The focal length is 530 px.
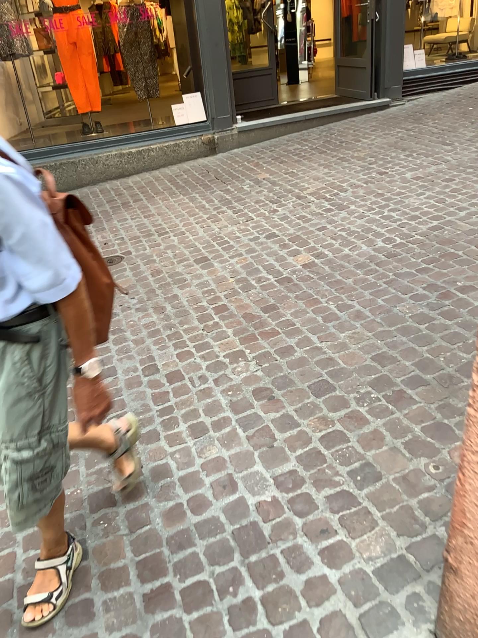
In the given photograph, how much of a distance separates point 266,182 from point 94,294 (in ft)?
12.5

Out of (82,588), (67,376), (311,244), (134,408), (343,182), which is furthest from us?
(343,182)

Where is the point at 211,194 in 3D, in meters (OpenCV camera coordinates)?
(-0.24, -1.06, 4.79)

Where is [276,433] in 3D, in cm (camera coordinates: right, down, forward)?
(14, 45, 198)

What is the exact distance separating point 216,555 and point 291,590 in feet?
0.82

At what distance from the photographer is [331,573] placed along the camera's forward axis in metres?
1.45

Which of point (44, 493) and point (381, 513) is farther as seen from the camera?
point (381, 513)

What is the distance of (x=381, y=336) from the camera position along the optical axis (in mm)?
2424

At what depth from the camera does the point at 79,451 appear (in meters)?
2.02

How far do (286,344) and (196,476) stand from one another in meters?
0.86

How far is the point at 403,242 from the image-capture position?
3.29 metres

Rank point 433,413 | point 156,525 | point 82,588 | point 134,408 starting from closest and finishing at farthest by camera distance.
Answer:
point 82,588, point 156,525, point 433,413, point 134,408

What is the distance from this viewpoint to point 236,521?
166cm

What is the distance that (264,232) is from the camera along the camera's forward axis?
12.6 feet

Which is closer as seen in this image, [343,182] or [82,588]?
[82,588]

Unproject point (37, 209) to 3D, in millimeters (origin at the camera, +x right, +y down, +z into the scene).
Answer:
(-404, -207, 1069)

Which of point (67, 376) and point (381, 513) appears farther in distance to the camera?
point (381, 513)

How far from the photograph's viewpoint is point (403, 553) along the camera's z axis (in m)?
1.47

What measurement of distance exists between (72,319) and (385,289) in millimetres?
1974

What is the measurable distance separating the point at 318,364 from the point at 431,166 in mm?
2926

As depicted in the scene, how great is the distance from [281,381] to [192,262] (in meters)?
1.54

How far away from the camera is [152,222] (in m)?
4.38

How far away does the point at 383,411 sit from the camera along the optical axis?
1.98 metres
